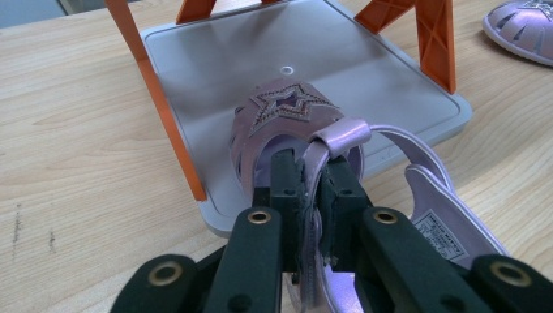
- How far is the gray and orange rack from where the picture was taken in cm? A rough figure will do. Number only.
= 27
